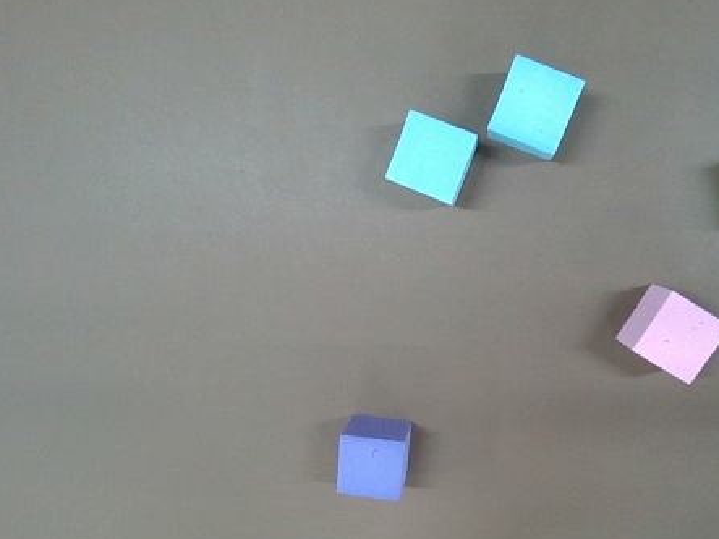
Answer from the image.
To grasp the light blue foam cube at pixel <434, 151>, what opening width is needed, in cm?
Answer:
The light blue foam cube at pixel <434, 151>: about 6.1cm.
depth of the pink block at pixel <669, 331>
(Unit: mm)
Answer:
The pink block at pixel <669, 331> sits about 529mm away.
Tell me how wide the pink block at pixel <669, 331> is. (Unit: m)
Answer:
Somewhere near 0.076m.
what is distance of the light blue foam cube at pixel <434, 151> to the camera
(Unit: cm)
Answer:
Roughly 51.6cm.
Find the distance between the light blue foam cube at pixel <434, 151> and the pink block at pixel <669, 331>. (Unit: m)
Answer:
My estimate is 0.247m.
